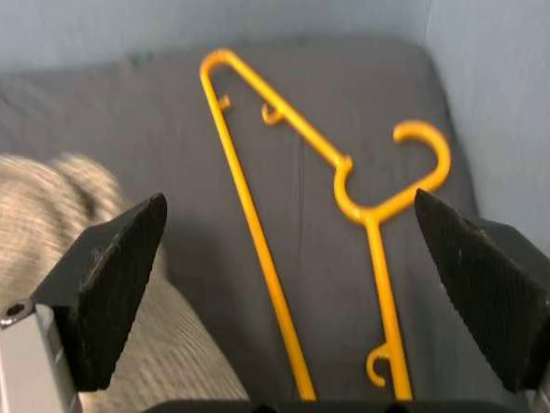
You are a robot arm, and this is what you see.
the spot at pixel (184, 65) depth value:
44 cm
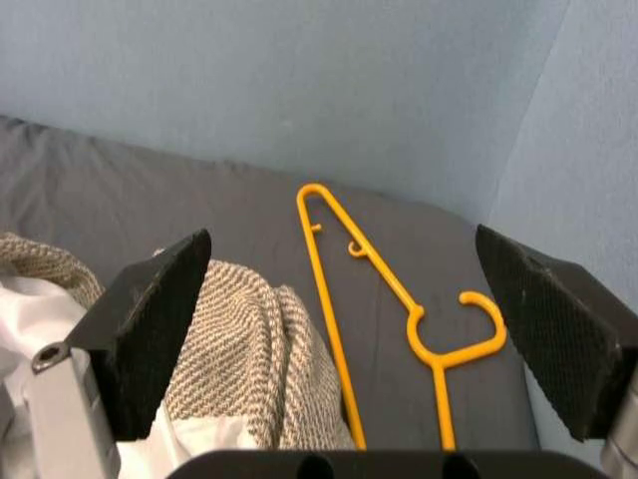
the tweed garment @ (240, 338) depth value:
25 cm
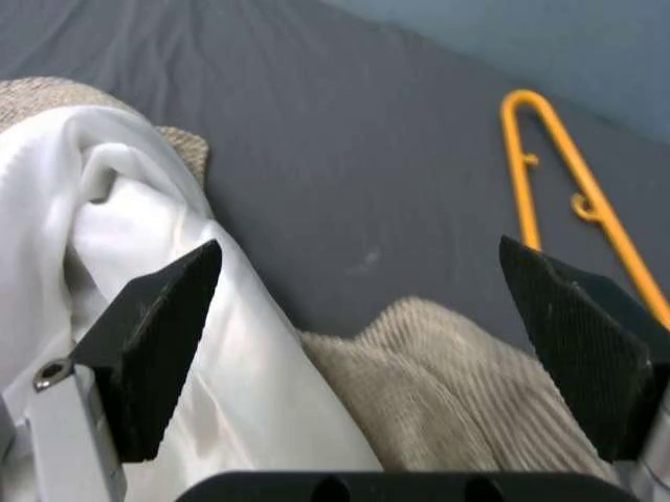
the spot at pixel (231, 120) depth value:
36 cm
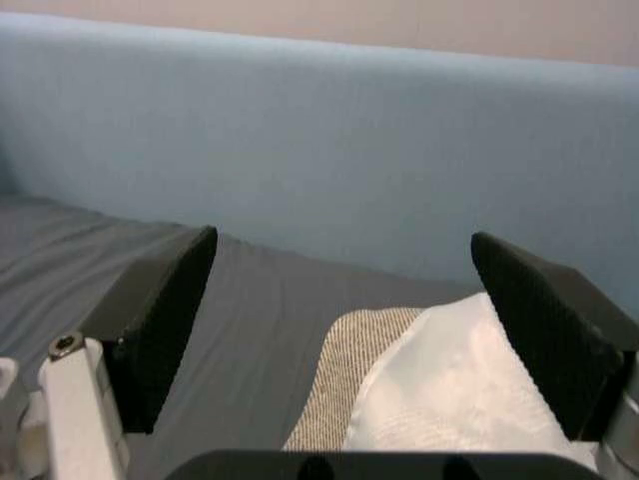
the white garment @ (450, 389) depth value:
33 cm
